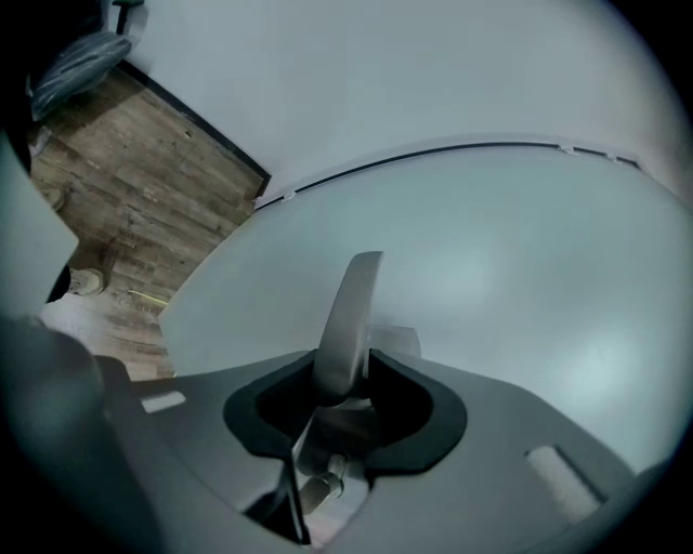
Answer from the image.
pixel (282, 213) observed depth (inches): 30
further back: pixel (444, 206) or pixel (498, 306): pixel (444, 206)
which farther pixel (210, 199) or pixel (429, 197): pixel (210, 199)
